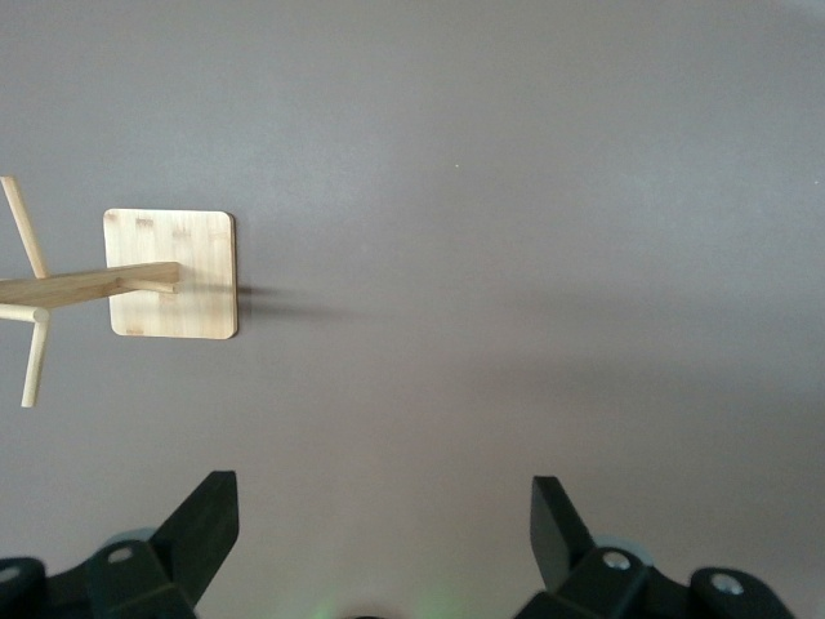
> Where does the thin wooden stick at (9,183) lie vertically with respect to the gripper's line of approach, according to the wrist camera?
Up by 14.5 centimeters
> How far across, left or right, is the thin wooden stick at (9,183) from the jaws?
Left by 31.2 centimeters
> Quick check: fingertips to the thin wooden stick at (9,183), along the approach axis, how far?
About 24.0 centimeters
